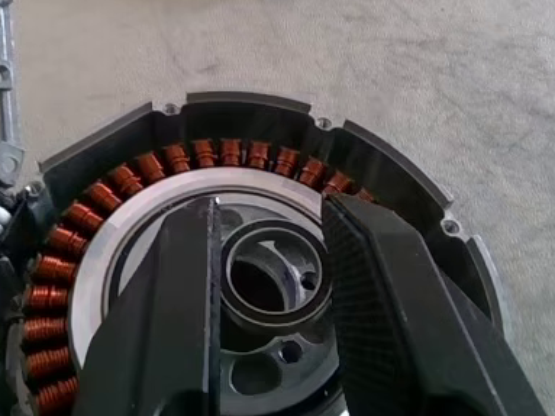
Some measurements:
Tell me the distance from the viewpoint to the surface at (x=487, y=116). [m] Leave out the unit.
0.172
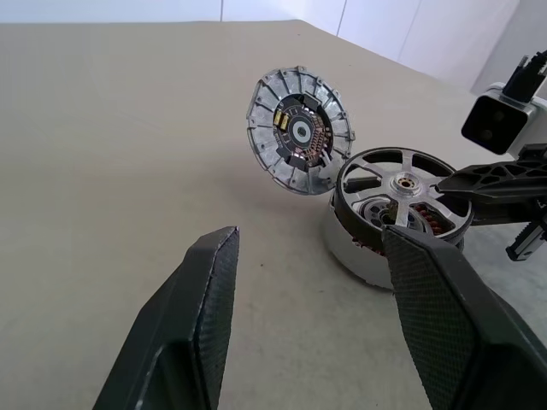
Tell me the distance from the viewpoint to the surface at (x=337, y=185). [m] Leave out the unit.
0.221
